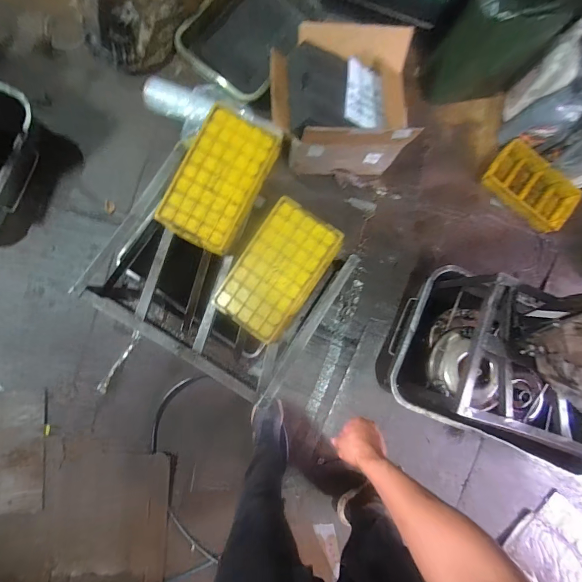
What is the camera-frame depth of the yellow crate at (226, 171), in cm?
92.9
